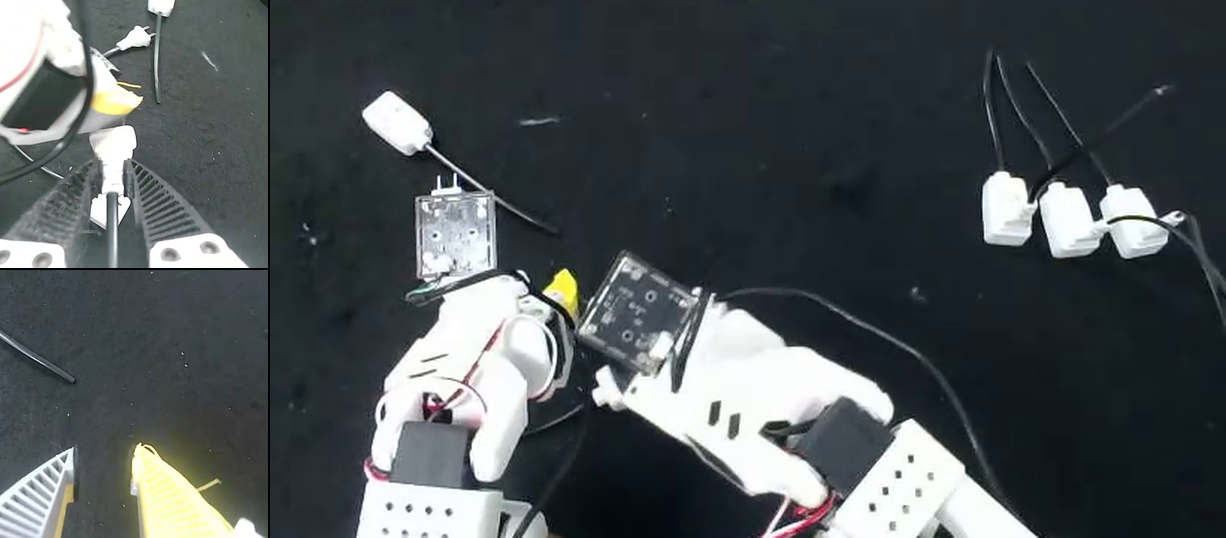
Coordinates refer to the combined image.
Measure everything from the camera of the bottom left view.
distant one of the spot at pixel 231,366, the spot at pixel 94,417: spot at pixel 231,366
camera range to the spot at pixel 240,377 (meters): 0.257
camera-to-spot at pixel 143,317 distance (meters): 0.261
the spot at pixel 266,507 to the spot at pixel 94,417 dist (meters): 0.126
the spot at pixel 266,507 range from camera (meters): 0.219
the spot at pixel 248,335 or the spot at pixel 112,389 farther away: spot at pixel 248,335
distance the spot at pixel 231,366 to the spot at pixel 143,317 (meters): 0.078
